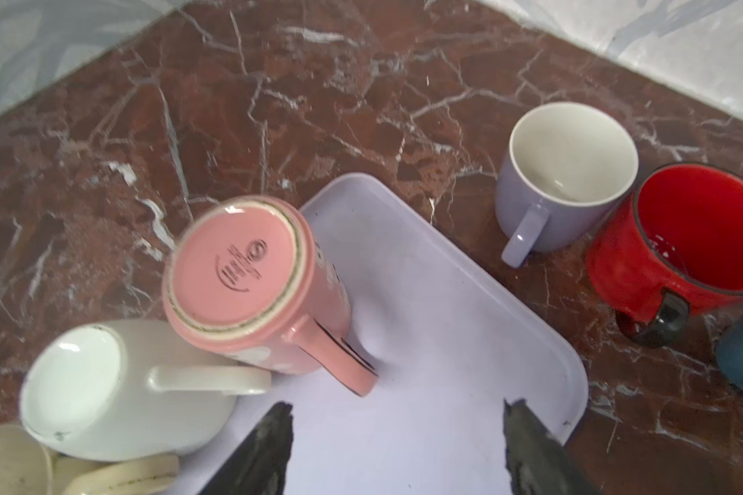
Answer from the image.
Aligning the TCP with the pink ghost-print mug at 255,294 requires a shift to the left.
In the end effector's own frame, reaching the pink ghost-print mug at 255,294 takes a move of 7.2 cm to the left, 2.4 cm down and 8.5 cm forward.
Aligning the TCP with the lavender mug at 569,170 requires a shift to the right.
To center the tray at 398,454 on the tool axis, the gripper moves 0.5 cm to the right and 15.6 cm down.
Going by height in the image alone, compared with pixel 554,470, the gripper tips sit higher.
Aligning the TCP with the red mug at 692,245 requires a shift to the right.
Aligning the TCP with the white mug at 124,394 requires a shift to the left.
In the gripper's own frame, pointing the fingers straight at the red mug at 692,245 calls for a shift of 23.5 cm to the right and 4.4 cm down.
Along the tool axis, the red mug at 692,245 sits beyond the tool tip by 16.3 cm.
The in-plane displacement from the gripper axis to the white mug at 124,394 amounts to 13.9 cm to the left and 6.6 cm down.
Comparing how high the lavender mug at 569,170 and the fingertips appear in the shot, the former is higher.
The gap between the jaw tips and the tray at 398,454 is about 17.7 cm.
